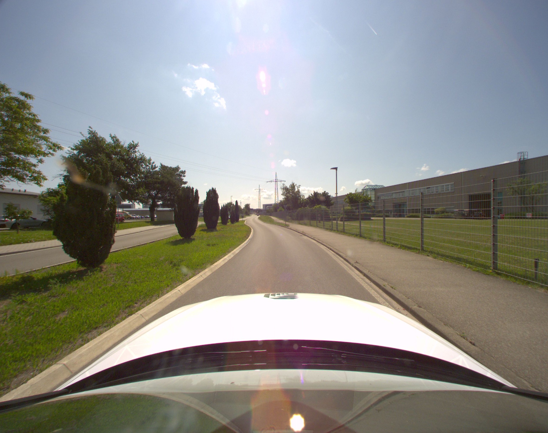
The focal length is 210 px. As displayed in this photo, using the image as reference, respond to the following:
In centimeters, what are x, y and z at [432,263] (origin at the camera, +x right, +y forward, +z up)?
(423, 560, -131)

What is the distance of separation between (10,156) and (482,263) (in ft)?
84.3

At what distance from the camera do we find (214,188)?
19.5 meters

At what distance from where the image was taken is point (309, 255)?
25.6 ft

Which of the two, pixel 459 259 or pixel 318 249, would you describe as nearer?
pixel 459 259

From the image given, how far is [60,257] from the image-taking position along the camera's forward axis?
25.4ft

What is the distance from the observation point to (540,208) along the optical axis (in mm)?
3688

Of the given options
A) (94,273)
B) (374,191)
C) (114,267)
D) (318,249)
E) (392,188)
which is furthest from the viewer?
(374,191)

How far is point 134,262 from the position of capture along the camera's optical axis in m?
6.52

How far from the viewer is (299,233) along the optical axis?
56.7 feet

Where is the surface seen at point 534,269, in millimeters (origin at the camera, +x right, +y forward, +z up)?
(4980, 3971, -1034)

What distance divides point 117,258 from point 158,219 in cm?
3425

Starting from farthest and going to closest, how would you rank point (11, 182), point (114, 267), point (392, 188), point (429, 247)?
point (392, 188) > point (11, 182) > point (429, 247) > point (114, 267)

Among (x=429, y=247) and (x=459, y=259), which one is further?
(x=429, y=247)

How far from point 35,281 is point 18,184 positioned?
57.3 ft

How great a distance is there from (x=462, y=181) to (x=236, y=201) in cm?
4914

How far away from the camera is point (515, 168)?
36.4 m

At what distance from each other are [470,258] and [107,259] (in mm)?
9986

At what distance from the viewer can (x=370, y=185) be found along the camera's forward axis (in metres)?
77.0

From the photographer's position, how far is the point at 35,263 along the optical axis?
6.89 m

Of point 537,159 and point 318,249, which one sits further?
point 537,159

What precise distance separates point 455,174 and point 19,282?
63.2 metres

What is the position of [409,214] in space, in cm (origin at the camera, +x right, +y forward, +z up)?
(500, 776, 3)
